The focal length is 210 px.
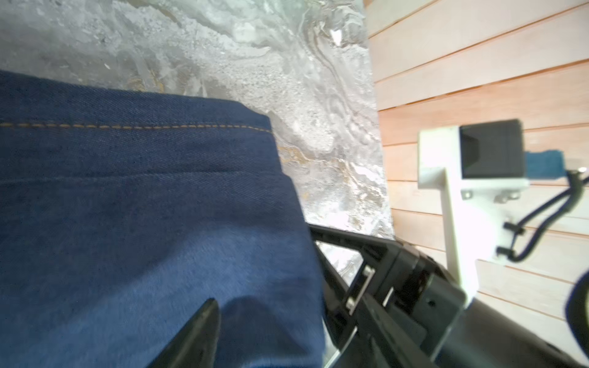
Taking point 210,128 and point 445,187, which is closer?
point 445,187

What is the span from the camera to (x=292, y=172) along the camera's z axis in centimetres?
22.4

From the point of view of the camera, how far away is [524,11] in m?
0.232

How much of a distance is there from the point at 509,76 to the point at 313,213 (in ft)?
0.974

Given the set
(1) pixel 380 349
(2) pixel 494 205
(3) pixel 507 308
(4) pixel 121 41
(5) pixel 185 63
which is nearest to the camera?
(1) pixel 380 349

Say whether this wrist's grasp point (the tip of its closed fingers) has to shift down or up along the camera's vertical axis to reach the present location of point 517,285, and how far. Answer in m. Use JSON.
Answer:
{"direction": "down", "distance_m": 0.091}

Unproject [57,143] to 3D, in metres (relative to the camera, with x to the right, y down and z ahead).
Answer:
(-0.124, -0.022, 0.110)

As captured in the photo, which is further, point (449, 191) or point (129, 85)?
point (129, 85)

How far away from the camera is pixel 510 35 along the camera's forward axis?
0.807ft

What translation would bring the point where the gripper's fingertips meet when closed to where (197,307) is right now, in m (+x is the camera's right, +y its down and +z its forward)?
(-0.052, 0.013, 0.022)

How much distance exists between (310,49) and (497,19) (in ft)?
0.765

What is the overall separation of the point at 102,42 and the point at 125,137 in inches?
2.23

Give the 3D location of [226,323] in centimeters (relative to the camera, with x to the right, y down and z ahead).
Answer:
(-3.4, 7.0, 11.4)

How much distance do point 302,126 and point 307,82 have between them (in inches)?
1.83

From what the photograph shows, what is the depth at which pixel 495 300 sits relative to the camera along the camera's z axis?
35.7 cm

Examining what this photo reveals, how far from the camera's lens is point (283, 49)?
0.205 m

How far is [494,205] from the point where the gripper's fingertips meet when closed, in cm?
11.8

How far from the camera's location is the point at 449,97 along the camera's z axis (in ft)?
1.017

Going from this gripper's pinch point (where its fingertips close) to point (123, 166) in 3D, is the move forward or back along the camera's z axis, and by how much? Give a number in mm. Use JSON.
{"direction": "forward", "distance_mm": 27}

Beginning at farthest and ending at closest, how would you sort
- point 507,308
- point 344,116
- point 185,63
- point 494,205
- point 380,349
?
point 507,308
point 344,116
point 185,63
point 494,205
point 380,349

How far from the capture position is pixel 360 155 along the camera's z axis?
29.7cm

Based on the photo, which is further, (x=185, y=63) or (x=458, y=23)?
(x=458, y=23)

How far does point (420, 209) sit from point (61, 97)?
1.611 feet

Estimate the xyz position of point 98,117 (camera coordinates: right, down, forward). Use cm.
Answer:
(-11.1, -3.8, 12.0)

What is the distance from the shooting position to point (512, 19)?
0.240 metres

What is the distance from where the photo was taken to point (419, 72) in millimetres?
324

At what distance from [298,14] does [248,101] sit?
10.7 cm
